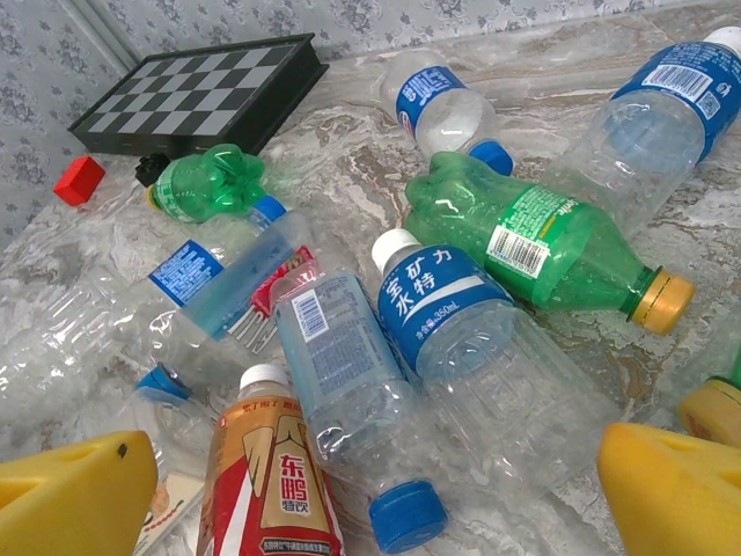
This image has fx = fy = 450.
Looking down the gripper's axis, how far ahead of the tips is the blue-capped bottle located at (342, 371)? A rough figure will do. Roughly 11 cm.
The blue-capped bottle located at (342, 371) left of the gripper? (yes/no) Yes.
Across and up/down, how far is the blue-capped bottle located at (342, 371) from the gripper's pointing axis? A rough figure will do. Left 2 cm / down 6 cm.
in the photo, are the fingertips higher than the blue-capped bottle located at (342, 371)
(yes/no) No.
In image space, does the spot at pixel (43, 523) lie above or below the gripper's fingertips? Below.
